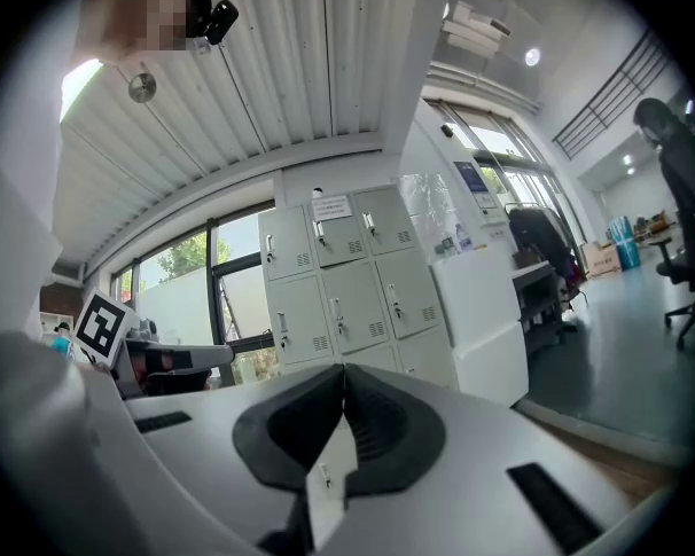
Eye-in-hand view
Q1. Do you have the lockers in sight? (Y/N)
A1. Y.

